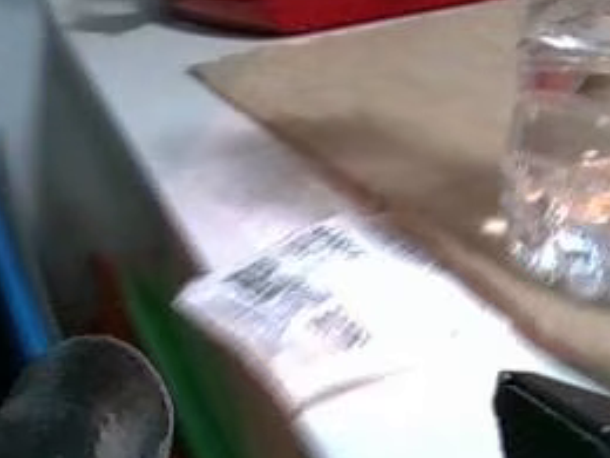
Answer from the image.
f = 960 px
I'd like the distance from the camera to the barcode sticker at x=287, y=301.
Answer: Approx. 24.4 centimetres
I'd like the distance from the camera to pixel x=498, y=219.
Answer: Approx. 28.3 centimetres
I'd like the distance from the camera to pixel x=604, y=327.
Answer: Approx. 23.1 centimetres
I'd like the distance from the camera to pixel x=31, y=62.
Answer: Approx. 67.3 centimetres
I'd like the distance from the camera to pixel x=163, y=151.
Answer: Approx. 37.7 centimetres
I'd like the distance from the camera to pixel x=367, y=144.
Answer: Approx. 35.2 centimetres
